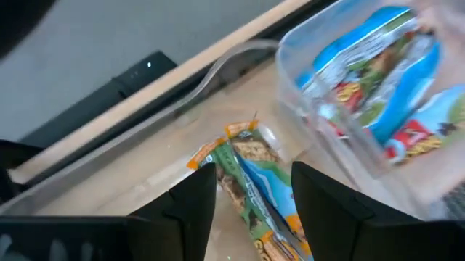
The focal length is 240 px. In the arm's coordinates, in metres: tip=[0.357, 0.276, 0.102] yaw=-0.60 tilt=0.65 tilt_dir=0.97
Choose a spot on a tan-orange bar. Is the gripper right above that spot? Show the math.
Tan-orange bar: pixel (250, 177)
Spot straight below the gripper: (247, 186)
Gap right in the image ≈ 0.003 m
Gap up in the image ≈ 0.007 m
Image right, in the arm's axes = (cos(yaw), sin(yaw)) = (cos(-0.60), sin(-0.60)) = (0.825, -0.565)
Image up, in the arm's axes = (-sin(yaw), cos(yaw)) = (0.565, 0.825)
Move = gap right × image right + gap up × image up = 0.003 × (0.825, -0.565) + 0.007 × (0.565, 0.825) = (0.006, 0.004) m
Target = tip + move = (0.357, 0.276) + (0.006, 0.004) = (0.363, 0.280) m
Distance to move = √(0.006² + 0.004²) = 0.007 m
Lined up (within 0.02 m)? 0.007 < 0.02, so yes
